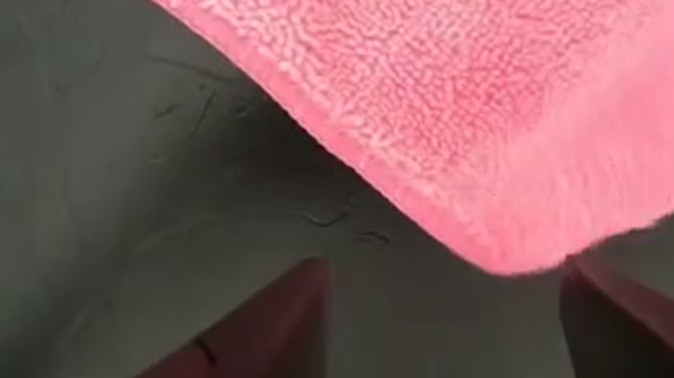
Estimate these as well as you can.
Looking through the camera, the surface at [191, 147] is about 0.16 m away.
The photo places the surface at [514, 136] at a depth of 0.14 m.
From where the picture was taken, the surface at [353, 145] is about 0.14 m away.
In camera coordinates, the surface at [22, 28] has a depth of 0.15 m.
The distance from the camera to the surface at [53, 102] comes out to 0.15 m.
Looking through the camera, the surface at [453, 22] is about 0.14 m away.
Looking through the camera, the surface at [388, 243] is about 0.16 m away.
